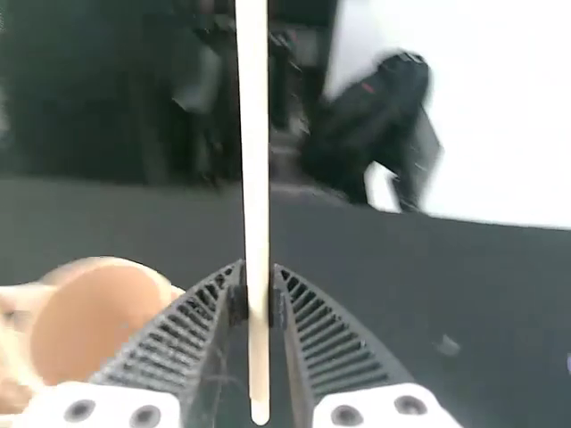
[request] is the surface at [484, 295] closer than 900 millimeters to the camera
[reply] yes
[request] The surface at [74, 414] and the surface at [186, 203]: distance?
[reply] 428 millimeters
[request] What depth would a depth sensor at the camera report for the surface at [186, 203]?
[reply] 493 millimeters
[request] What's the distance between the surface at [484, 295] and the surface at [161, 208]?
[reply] 370 millimeters
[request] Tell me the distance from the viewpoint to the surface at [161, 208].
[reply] 487 millimeters
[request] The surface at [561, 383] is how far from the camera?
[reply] 356 millimeters
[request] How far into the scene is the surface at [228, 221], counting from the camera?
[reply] 475 millimeters
